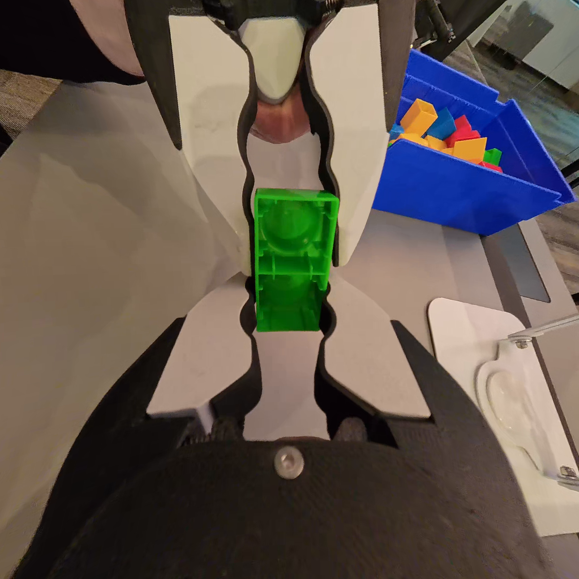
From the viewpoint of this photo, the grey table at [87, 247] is 20.2 cm away.
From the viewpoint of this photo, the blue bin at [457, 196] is 31.2 cm away.
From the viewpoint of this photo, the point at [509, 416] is 26.3 cm away.
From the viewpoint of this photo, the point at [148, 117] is 27.3 cm away.
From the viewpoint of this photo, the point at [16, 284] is 17.7 cm away.
